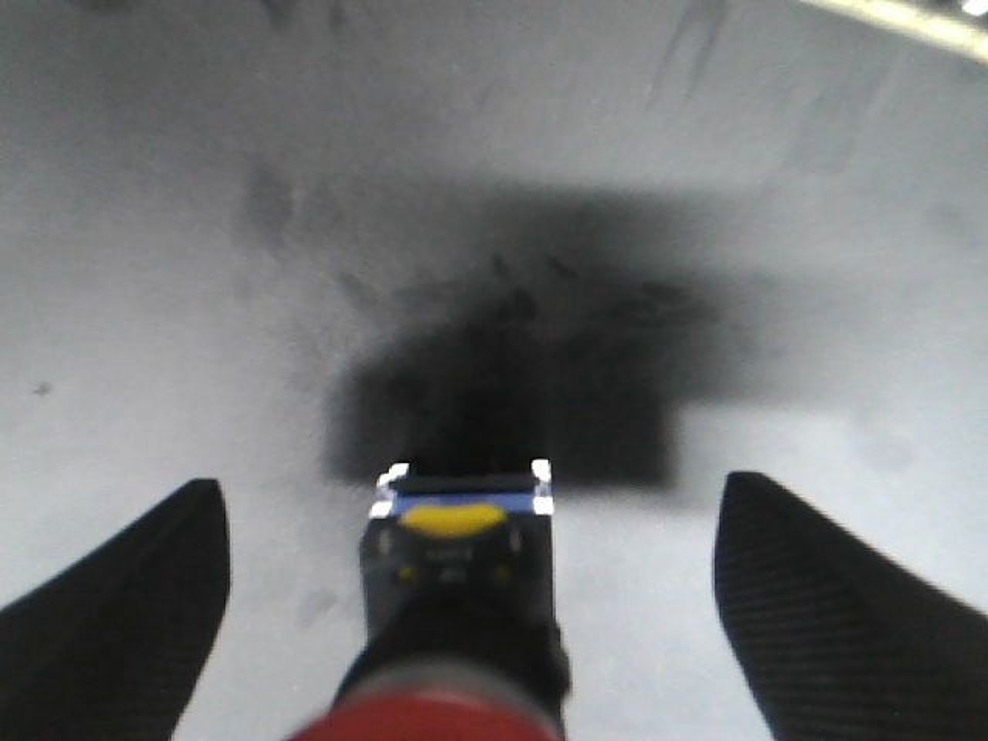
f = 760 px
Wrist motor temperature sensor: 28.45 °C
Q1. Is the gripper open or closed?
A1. It is open.

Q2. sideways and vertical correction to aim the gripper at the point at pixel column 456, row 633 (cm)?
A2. 0.3 centimetres to the left, 0.5 centimetres down

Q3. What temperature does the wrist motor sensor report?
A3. The wrist motor sensor reports 28.45 °C.

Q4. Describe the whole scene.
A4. The camera looks down at a grey, scuffed surface with a dark shadow across the middle. A dark object with blue, yellow and white details and a blurry red part nearest the camera sits at the bottom centre, between two dark ridged gripper fingers. A pale yellowish strip crosses the top right corner.

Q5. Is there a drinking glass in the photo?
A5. No, there is no drinking glass in view.

